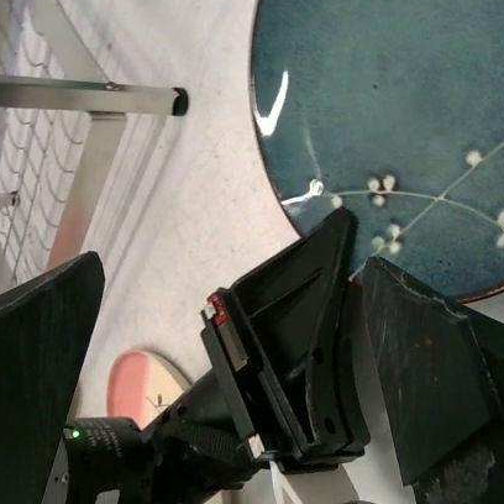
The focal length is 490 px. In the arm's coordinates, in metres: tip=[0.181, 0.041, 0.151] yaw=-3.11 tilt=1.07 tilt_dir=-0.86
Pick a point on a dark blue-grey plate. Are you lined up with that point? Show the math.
Dark blue-grey plate: pixel (451, 62)
Going straight down, the gripper lands at: (432, 228)
Gap right in the picture ≈ 0.000 m
Gap up in the picture ≈ 0.077 m
Picture right, in the arm's axes = (cos(yaw), sin(yaw)) = (cos(-3.11), sin(-3.11)) = (-1.000, -0.032)
Picture up, in the arm's axes = (-sin(yaw), cos(yaw)) = (0.032, -1.000)
Move = gap right × picture right + gap up × picture up = 0.000 × (-1.000, -0.032) + 0.077 × (0.032, -1.000) = (0.002, -0.077) m
Goal = tip + move = (0.181, 0.041) + (0.002, -0.077) = (0.183, -0.036) m
Length of the move = √(0.002² + (-0.077)²) = 0.077 m
Lined up (within 0.02 m)? 0.077 ≥ 0.02, so no
